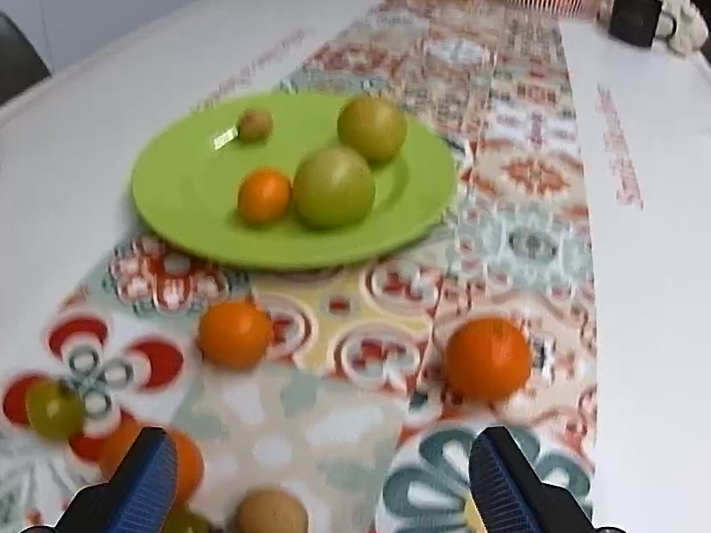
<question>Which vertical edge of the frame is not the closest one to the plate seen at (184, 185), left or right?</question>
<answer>right</answer>
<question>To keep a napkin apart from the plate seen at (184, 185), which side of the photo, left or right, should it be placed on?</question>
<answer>right</answer>
